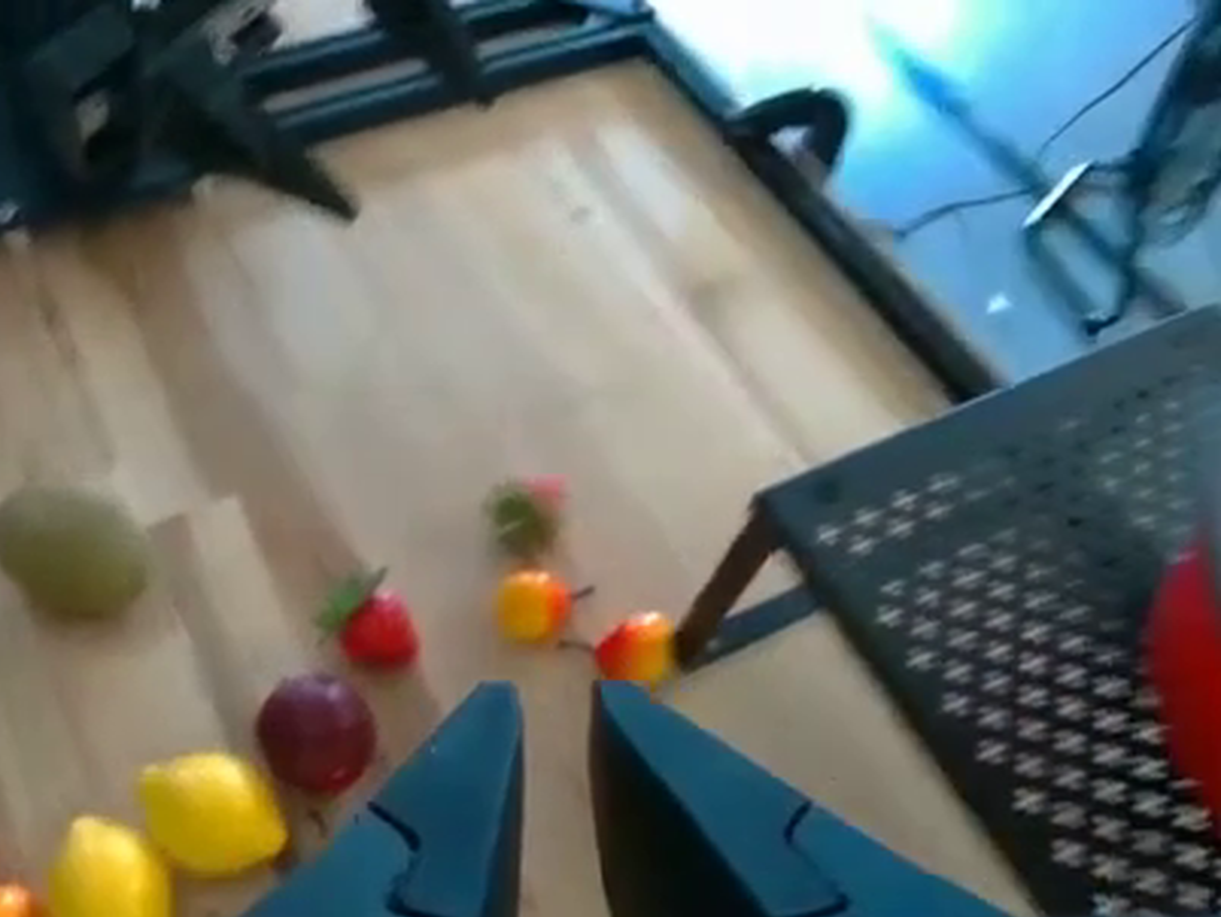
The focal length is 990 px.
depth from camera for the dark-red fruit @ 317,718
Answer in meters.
0.378
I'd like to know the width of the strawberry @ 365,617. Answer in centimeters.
3.2
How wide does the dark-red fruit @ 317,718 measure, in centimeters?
4.4
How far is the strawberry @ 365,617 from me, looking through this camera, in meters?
0.419
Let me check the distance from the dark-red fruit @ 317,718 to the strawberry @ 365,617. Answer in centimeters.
5.6
